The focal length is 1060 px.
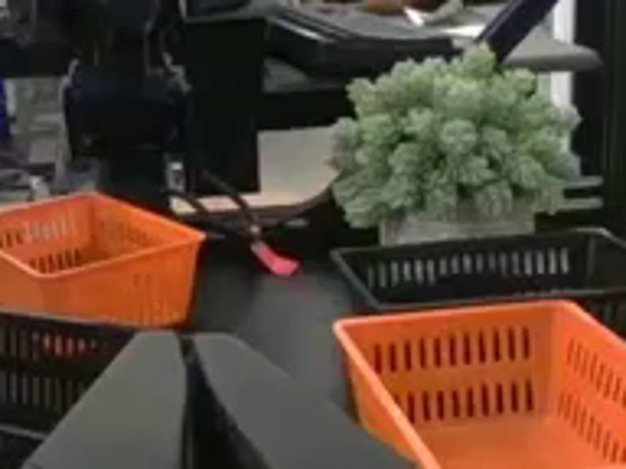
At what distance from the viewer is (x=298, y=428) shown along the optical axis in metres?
0.083

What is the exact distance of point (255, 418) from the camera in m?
0.085

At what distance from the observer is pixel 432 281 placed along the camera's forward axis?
73.5cm

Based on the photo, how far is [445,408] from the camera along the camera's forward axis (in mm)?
585

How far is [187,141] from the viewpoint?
0.818 meters

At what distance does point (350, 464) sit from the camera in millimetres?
77
